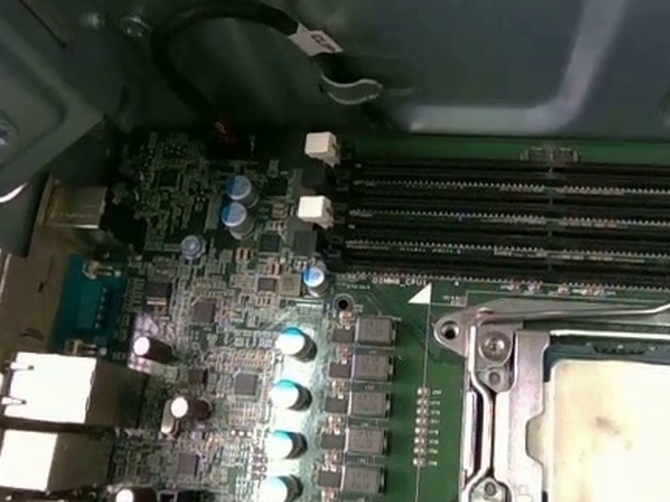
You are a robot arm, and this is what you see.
Query: Is the cpu cover at (507, 404) less than 0.25m away from where the picture was taken?
A: Yes
B: No
Result: A
Query: Is the point at (3, 272) less than 0.07m away from where the picture was taken?
A: Yes
B: No
Result: B
Query: Is the point at (591, 176) less than 0.4m away from where the picture was taken?
A: No
B: Yes
Result: B
Query: Is the point at (370, 362) less than 0.24m away from where the picture was taken?
A: Yes
B: No
Result: A
Query: Is the point at (162, 201) less than 0.1m away from where the picture was taken?
A: No
B: Yes
Result: A
